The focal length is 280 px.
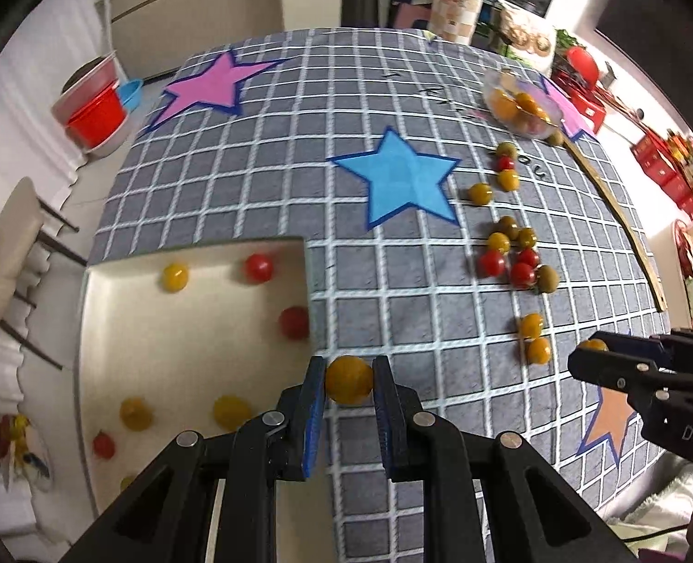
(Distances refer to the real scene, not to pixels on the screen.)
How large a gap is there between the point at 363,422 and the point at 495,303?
0.141 m

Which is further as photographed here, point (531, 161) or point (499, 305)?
point (531, 161)

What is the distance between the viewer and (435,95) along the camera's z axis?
0.985 ft

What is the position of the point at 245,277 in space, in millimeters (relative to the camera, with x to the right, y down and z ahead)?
(-78, -3, 210)

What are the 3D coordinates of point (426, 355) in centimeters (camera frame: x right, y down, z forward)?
(5.9, 5.4, 19.6)

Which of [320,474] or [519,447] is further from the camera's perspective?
[320,474]

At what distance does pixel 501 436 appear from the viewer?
0.064 metres

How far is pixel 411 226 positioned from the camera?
232 millimetres

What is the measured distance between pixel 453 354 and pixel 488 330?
1.48 inches

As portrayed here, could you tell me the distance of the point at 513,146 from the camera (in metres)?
0.250

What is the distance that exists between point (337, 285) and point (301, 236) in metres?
0.048

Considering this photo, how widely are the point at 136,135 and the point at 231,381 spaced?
0.360 m

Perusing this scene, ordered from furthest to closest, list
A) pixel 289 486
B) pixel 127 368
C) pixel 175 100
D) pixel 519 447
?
pixel 175 100
pixel 127 368
pixel 289 486
pixel 519 447

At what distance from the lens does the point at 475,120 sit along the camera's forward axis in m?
0.292

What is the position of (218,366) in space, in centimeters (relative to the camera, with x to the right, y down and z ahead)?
(-9.3, 6.1, 18.4)

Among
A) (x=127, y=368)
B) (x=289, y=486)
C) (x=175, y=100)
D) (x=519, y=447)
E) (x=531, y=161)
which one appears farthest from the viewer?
(x=175, y=100)

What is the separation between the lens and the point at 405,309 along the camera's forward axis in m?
0.208

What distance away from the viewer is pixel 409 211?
237 millimetres

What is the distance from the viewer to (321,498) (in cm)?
15.4

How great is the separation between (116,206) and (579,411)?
0.526 meters

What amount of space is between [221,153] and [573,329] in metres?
0.396

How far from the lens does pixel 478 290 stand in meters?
0.214

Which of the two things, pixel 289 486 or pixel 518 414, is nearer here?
pixel 289 486
